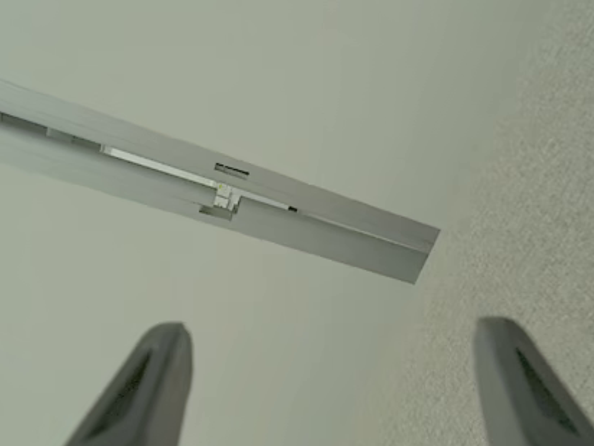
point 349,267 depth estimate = 805 mm
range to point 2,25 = 687 mm
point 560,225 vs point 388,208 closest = point 560,225
